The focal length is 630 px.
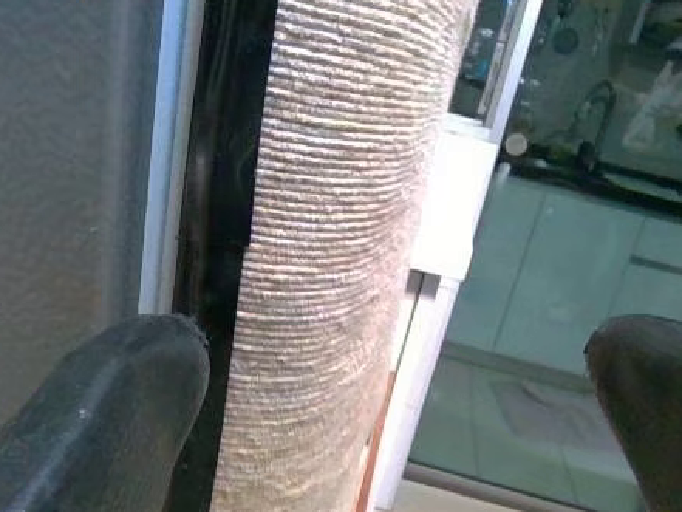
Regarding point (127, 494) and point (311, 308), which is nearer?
point (127, 494)

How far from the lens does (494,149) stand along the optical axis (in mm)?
1019

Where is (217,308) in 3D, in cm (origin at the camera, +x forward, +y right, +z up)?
(11.0, -2.1, -0.9)

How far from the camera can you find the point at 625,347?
3.60 inches

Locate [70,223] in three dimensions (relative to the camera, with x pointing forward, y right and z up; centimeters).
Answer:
(10.9, -4.7, 0.5)

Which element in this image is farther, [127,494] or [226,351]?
[226,351]

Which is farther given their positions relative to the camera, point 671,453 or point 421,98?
point 421,98

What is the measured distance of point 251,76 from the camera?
0.097m

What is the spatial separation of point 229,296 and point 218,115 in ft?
0.100

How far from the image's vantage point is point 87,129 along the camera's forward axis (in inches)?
4.08

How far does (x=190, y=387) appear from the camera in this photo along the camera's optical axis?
99 mm

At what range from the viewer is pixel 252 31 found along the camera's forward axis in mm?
95

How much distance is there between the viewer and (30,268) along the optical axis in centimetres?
11.3

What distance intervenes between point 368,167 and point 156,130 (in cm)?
3.7

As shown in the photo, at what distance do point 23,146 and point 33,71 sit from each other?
0.041 feet

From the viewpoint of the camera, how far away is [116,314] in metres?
0.115

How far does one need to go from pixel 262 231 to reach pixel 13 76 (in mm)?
46

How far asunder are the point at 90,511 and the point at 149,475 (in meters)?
0.015

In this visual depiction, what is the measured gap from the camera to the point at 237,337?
115mm

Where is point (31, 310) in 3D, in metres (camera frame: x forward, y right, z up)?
(0.116, -0.057, -0.010)

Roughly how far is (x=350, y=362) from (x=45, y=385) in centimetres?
7.2
